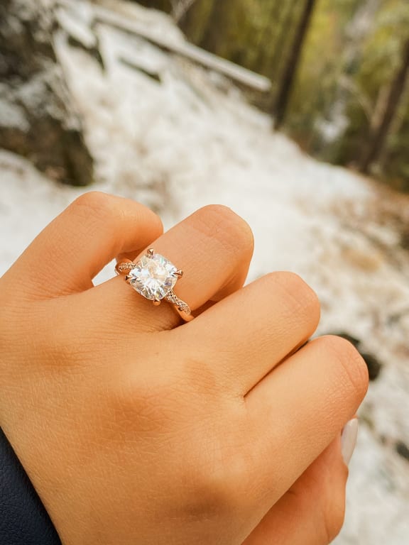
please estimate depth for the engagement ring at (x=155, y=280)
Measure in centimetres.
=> 10.5 centimetres.
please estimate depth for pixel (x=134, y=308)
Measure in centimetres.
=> 11.0 centimetres.
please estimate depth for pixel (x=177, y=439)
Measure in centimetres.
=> 10.0 centimetres.
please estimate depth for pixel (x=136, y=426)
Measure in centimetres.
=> 10.1 centimetres.
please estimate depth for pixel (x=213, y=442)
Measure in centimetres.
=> 10.1 centimetres.
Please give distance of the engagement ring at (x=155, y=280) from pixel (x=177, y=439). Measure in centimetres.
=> 3.1 centimetres.
